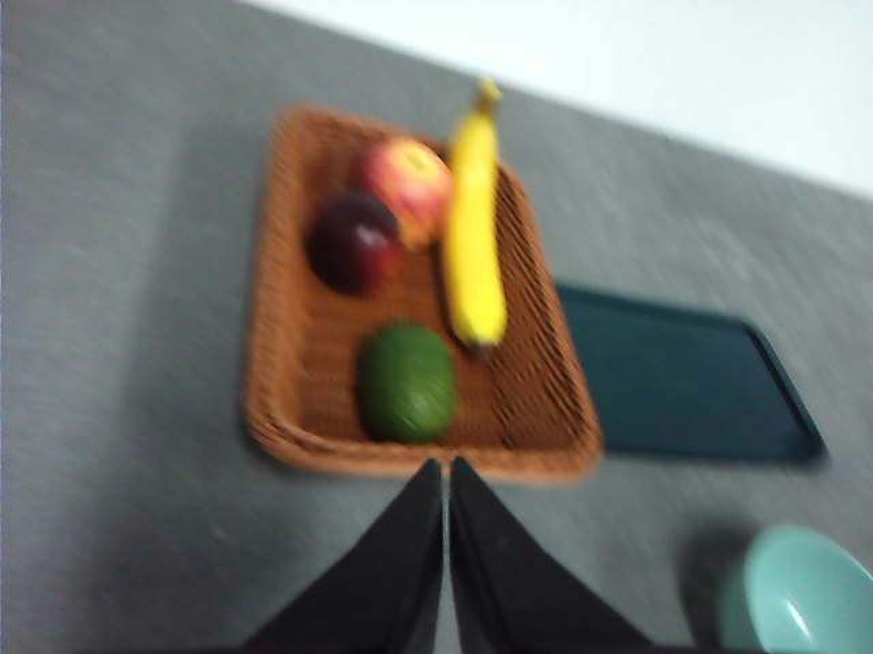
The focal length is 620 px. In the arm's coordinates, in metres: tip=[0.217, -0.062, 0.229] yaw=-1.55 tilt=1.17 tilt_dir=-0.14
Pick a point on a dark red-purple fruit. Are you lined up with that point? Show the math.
Dark red-purple fruit: pixel (352, 241)
Going straight down, the gripper lands: below the image
Gap right in the image ≈ -0.011 m
Gap up in the image ≈ 0.242 m
Image right, in the arm's axes = (cos(yaw), sin(yaw)) = (cos(-1.55), sin(-1.55)) = (0.021, -1.000)
Image up, in the arm's axes = (-sin(yaw), cos(yaw)) = (1.000, 0.021)
Move = gap right × image right + gap up × image up = -0.011 × (0.021, -1.000) + 0.242 × (1.000, 0.021) = (0.242, 0.016) m
Target = tip + move = (0.217, -0.062) + (0.242, 0.016) = (0.459, -0.046) m
Length of the move = √(0.242² + 0.016²) = 0.243 m
Lined up (within 0.02 m)? 0.243 ≥ 0.02, so no
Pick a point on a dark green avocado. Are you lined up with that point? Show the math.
Dark green avocado: pixel (407, 383)
Going straight down, the gripper lands: below the image
Gap right in the image ≈ 0.031 m
Gap up in the image ≈ 0.145 m
Image right, in the arm's axes = (cos(yaw), sin(yaw)) = (cos(-1.55), sin(-1.55)) = (0.021, -1.000)
Image up, in the arm's axes = (-sin(yaw), cos(yaw)) = (1.000, 0.021)
Move = gap right × image right + gap up × image up = 0.031 × (0.021, -1.000) + 0.145 × (1.000, 0.021) = (0.146, -0.028) m
Target = tip + move = (0.217, -0.062) + (0.146, -0.028) = (0.363, -0.090) m
Length of the move = √(0.146² + (-0.028)²) = 0.149 m
Lined up (within 0.02 m)? 0.149 ≥ 0.02, so no
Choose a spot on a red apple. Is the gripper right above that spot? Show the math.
Red apple: pixel (407, 184)
Going straight down, the gripper lands: below the image
Gap right in the image ≈ 0.017 m
Gap up in the image ≈ 0.300 m
Image right, in the arm's axes = (cos(yaw), sin(yaw)) = (cos(-1.55), sin(-1.55)) = (0.021, -1.000)
Image up, in the arm's axes = (-sin(yaw), cos(yaw)) = (1.000, 0.021)
Move = gap right × image right + gap up × image up = 0.017 × (0.021, -1.000) + 0.300 × (1.000, 0.021) = (0.300, -0.011) m
Target = tip + move = (0.217, -0.062) + (0.300, -0.011) = (0.517, -0.073) m
Length of the move = √(0.300² + (-0.011)²) = 0.300 m
Lined up (within 0.02 m)? 0.300 ≥ 0.02, so no
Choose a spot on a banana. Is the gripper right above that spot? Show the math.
Banana: pixel (474, 220)
Going straight down, the gripper lands: below the image
Gap right in the image ≈ 0.073 m
Gap up in the image ≈ 0.308 m
Image right, in the arm's axes = (cos(yaw), sin(yaw)) = (cos(-1.55), sin(-1.55)) = (0.021, -1.000)
Image up, in the arm's axes = (-sin(yaw), cos(yaw)) = (1.000, 0.021)
Move = gap right × image right + gap up × image up = 0.073 × (0.021, -1.000) + 0.308 × (1.000, 0.021) = (0.310, -0.067) m
Target = tip + move = (0.217, -0.062) + (0.310, -0.067) = (0.527, -0.129) m
Length of the move = √(0.310² + (-0.067)²) = 0.317 m
Lined up (within 0.02 m)? 0.317 ≥ 0.02, so no
